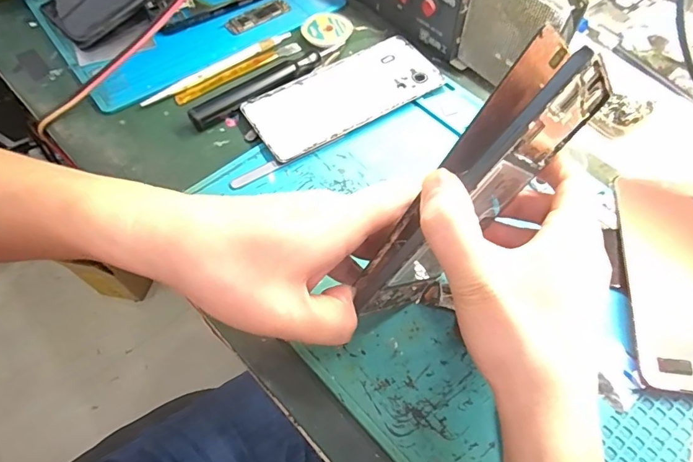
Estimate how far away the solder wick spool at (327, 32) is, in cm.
42.4
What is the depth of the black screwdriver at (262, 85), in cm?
39.3
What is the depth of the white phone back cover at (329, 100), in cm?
38.6
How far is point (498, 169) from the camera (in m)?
0.228
